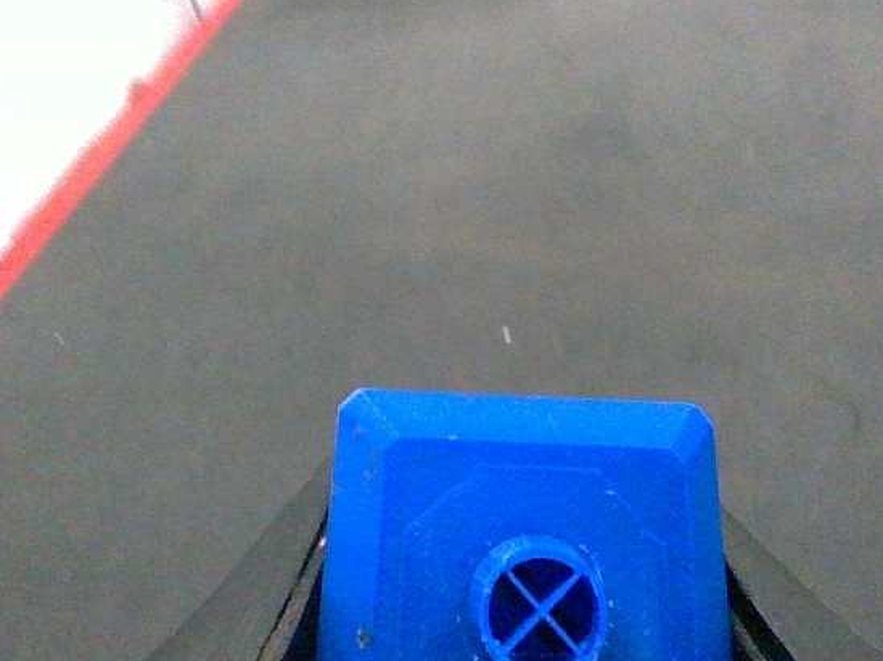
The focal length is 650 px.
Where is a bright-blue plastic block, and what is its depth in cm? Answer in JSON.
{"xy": [521, 541], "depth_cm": 6.9}
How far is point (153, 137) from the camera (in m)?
0.752
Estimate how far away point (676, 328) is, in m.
0.409
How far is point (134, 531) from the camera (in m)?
0.367
